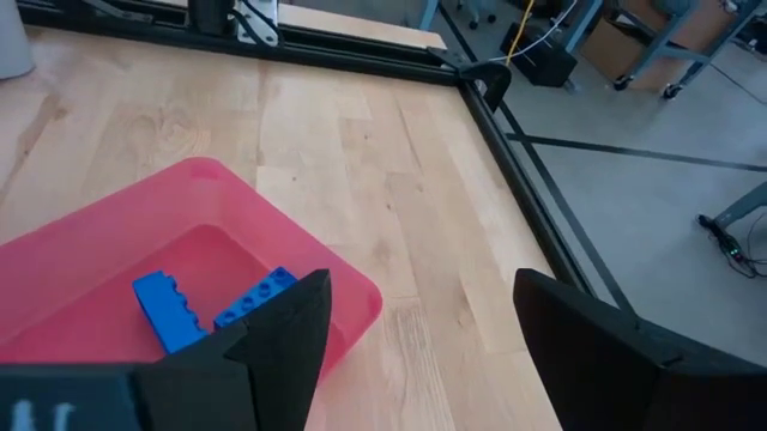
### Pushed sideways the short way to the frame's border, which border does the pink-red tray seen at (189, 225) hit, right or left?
left

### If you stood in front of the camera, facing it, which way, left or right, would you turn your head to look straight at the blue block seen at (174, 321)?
right

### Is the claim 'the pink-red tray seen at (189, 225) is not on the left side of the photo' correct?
no

